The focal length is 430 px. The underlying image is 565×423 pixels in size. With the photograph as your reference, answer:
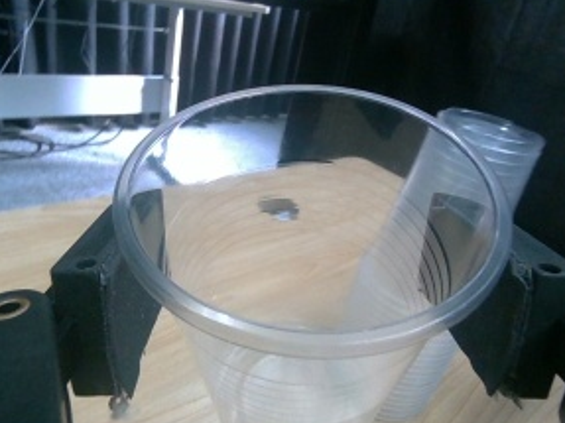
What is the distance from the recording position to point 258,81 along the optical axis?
2.523m

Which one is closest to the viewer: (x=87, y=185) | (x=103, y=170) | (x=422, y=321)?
(x=422, y=321)

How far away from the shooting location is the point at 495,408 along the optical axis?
30.3cm

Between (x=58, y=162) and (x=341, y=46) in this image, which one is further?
(x=58, y=162)

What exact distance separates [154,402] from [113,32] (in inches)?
78.48

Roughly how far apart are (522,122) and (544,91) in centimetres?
9.8

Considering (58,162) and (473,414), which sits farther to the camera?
(58,162)

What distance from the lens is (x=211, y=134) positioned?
0.094 m

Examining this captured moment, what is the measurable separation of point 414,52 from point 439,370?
1.413 metres

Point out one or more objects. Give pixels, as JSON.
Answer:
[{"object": "upright cup", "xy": [312, 268]}]

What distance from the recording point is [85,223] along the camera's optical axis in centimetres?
38.7

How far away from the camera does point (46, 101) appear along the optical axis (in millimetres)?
1470

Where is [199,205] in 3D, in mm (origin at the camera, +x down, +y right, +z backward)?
(-1, -19, -99)

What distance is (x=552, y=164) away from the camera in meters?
1.232

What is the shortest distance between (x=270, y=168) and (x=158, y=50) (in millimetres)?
2155

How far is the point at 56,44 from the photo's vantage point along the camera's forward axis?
5.769ft

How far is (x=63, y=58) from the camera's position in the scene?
180.4 cm

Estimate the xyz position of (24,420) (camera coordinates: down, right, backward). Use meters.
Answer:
(0.023, -0.029, -0.046)
